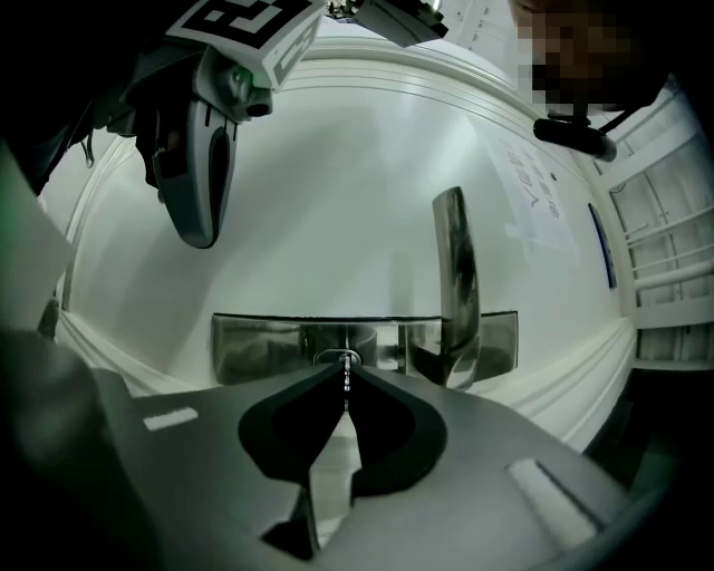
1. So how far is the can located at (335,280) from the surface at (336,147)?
Not in frame
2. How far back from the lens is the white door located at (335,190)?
7.1in
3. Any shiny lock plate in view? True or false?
True
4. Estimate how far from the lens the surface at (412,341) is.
5.7in
